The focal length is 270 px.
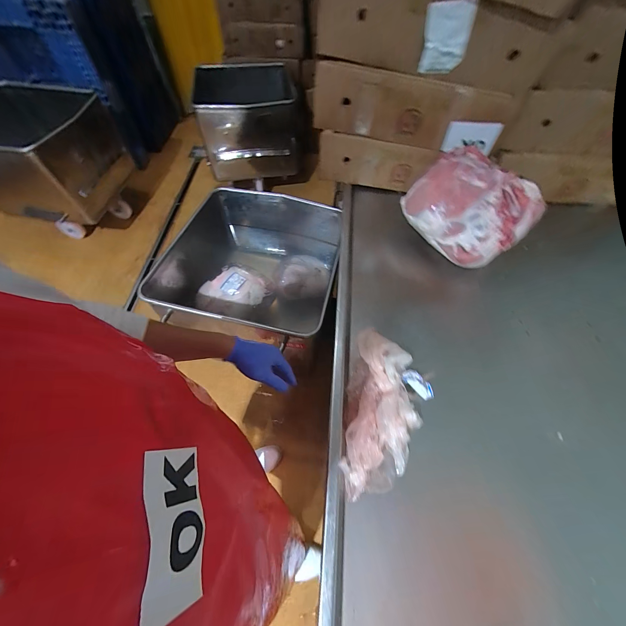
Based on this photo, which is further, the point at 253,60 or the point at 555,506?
the point at 253,60

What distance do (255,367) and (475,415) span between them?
0.696m

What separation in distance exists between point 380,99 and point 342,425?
34.14 inches

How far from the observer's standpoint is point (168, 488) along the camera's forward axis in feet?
0.645

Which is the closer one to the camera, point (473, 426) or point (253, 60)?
point (473, 426)

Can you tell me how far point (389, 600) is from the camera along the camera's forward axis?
53.3 centimetres

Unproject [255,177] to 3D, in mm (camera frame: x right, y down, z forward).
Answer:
(-439, -1036, 2063)

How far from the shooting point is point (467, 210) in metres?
0.731

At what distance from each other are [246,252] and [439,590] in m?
1.457

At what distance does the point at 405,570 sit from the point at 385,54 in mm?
1309

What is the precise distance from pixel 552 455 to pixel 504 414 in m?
0.129

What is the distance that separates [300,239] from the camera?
142.9 cm

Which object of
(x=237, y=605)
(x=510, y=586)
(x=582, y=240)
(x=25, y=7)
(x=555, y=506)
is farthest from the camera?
(x=25, y=7)

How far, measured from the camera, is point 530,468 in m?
0.693

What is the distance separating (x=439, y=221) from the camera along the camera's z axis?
0.761 meters

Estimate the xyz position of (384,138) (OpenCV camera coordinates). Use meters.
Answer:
(0.230, -0.564, 0.873)

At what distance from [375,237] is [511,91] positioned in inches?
20.75

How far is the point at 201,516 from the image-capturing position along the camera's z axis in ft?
0.687

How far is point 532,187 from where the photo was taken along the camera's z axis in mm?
717

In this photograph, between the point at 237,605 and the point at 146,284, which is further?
the point at 146,284

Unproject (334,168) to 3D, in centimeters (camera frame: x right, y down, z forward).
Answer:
(7.9, -51.9, 96.9)

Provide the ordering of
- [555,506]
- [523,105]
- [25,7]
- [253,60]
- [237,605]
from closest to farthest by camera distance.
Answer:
[237,605] < [555,506] < [523,105] < [25,7] < [253,60]

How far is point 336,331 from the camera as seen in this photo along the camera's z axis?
2.373 feet
